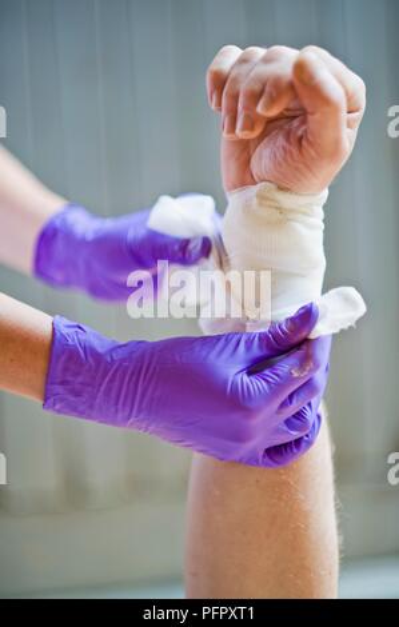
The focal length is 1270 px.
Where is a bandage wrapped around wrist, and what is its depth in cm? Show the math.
Location: (270, 258)
Edge pixels: (171, 199), (352, 322)
Size in pixels = √((352 - 171)² + (322 - 199)²) = 219 px
Real size ≈ 14.5 cm
Distance = focal length · real size / size in pixels = 1270 · 14.5 / 219 = 84.1 cm
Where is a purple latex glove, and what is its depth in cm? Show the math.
Location: (199, 387)
Edge pixels: (47, 376), (319, 395)
Size in pixels = √((319 - 47)² + (395 - 376)²) = 273 px
Real size ≈ 17.7 cm
Distance = focal length · real size / size in pixels = 1270 · 17.7 / 273 = 82.3 cm
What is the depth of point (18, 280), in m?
1.103
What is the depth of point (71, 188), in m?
1.112
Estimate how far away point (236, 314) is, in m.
0.873
